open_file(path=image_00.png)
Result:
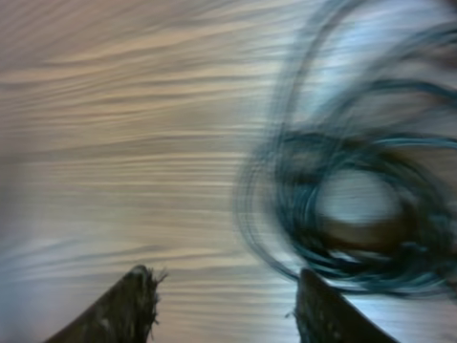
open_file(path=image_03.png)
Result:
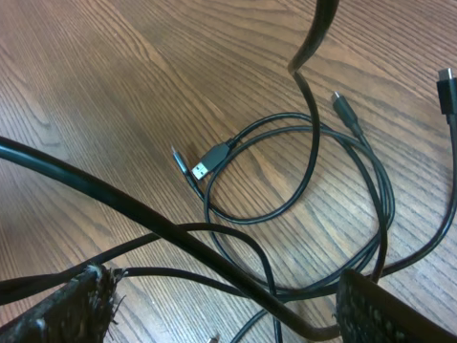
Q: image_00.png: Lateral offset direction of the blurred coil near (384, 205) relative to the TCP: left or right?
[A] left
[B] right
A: B
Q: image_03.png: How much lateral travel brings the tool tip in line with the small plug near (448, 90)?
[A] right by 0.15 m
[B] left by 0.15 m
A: A
